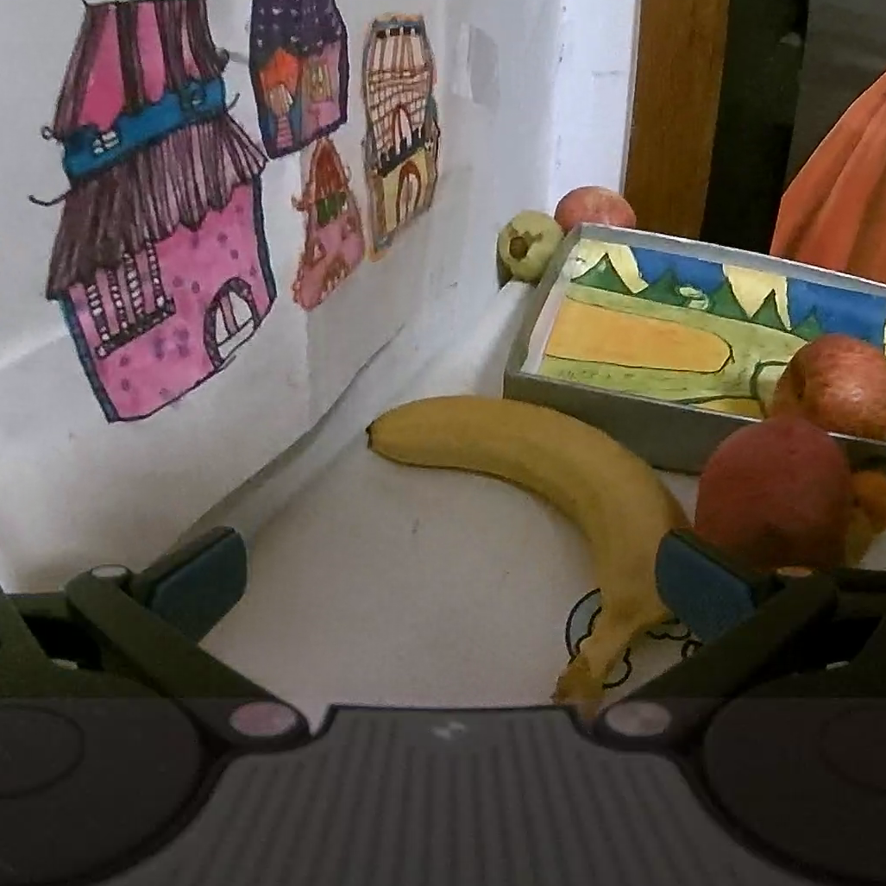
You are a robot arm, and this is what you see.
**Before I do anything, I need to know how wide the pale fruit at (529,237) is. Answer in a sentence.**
The width of the pale fruit at (529,237) is 0.041 meters.

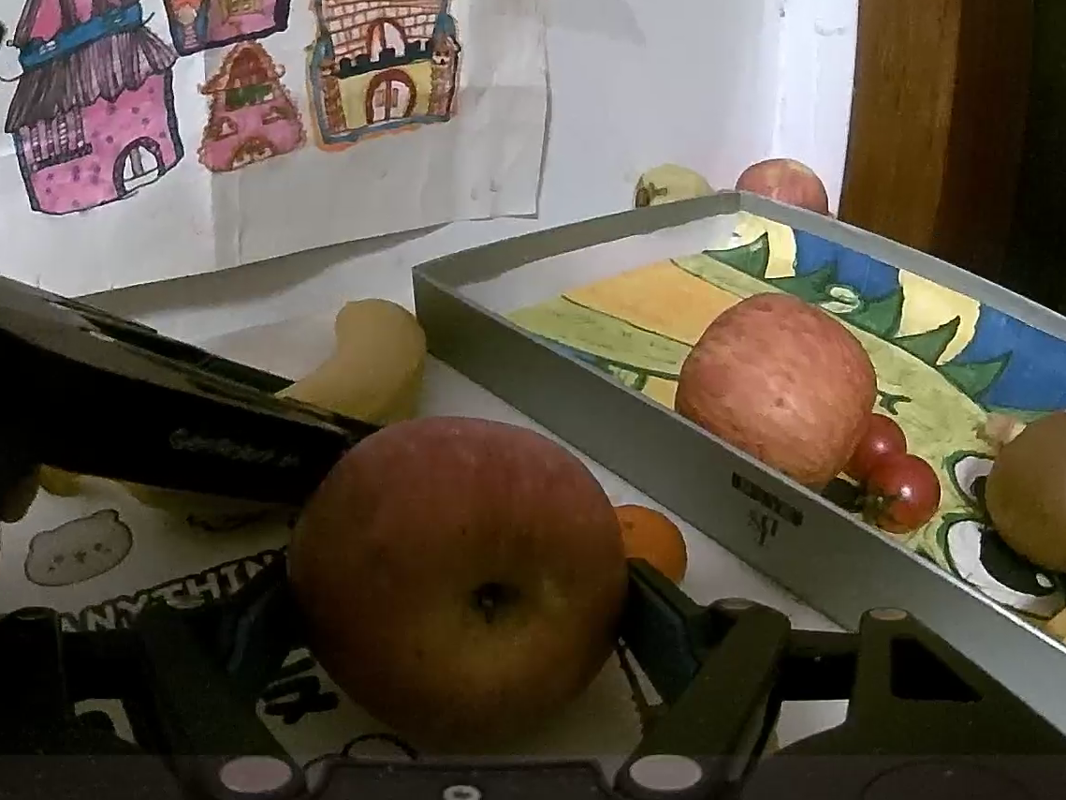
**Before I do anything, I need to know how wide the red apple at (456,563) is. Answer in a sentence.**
The width of the red apple at (456,563) is 0.057 meters.

